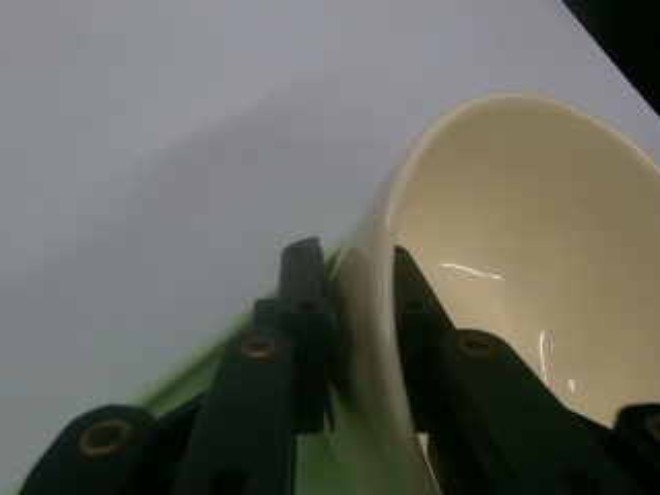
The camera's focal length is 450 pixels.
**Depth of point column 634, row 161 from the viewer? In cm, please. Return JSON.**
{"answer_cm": 11.2}

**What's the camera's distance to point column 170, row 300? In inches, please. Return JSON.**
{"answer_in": 4.6}

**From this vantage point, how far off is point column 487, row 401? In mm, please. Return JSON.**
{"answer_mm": 57}

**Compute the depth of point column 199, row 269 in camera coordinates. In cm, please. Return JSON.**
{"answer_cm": 12.4}

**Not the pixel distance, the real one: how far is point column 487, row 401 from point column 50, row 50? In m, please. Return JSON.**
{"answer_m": 0.143}

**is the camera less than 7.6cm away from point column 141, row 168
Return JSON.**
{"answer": false}

